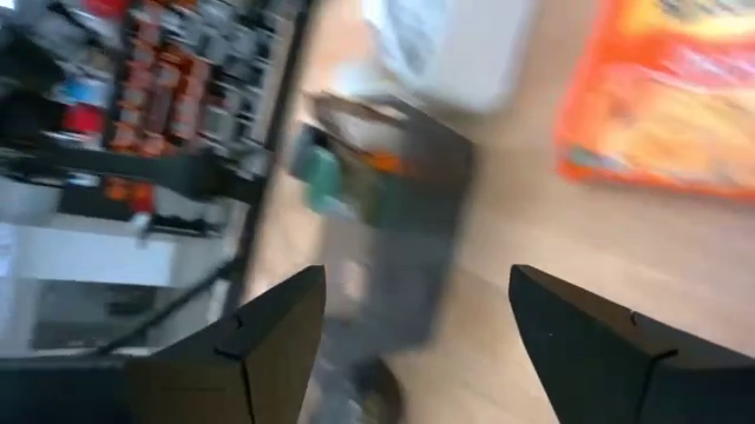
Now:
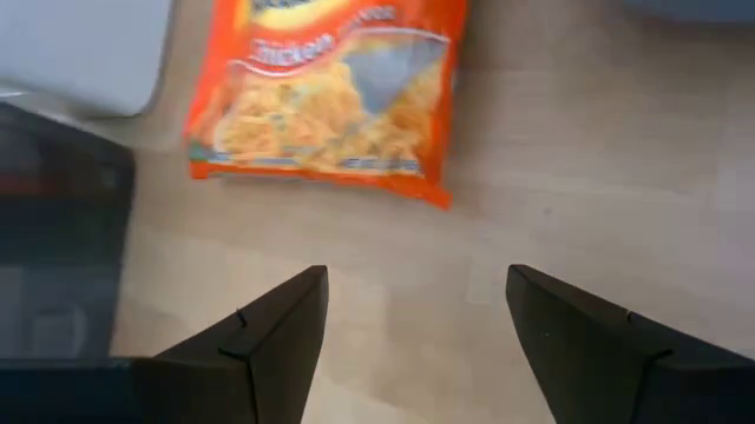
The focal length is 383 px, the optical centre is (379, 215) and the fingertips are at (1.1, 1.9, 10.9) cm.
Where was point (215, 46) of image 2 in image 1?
[597, 51]
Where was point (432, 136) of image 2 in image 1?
out of view
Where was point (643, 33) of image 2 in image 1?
out of view
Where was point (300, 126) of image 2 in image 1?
[743, 146]
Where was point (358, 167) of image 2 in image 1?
out of view
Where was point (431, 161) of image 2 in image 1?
out of view
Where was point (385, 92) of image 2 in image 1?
out of view
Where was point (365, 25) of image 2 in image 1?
out of view
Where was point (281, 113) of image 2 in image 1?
[718, 130]
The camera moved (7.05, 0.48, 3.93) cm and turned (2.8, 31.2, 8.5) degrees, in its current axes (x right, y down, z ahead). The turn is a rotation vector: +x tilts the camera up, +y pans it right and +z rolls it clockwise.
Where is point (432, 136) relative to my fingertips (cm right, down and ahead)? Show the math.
Match in image 1: out of view, so can't triangulate
Depth ≈ 13.7 cm
Right of the camera = (x − centre x) × depth / focal length = (432 − 379) × 13.7 / 383 = 1.9 cm
Down from the camera = (y − centre y) × depth / focal length = (136 − 215) × 13.7 / 383 = -2.8 cm
Offset = (right, down, depth) − fingertips = (1.9, -2.8, 13.7) − (1.1, 1.9, 10.9) = (0.8, -4.7, 2.8) cm
Between the fingers? no
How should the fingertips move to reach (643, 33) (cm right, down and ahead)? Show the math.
Match in image 1: out of view, so can't triangulate
Depth ≈ 13.5 cm
Right of the camera ≈ 9.5 cm
Down from the camera ≈ -6.5 cm
Offset = (right, down, depth) − fingertips = (9.5, -6.5, 13.5) − (1.1, 1.9, 10.9) = (8.4, -8.4, 2.6) cm
Between the fingers? no
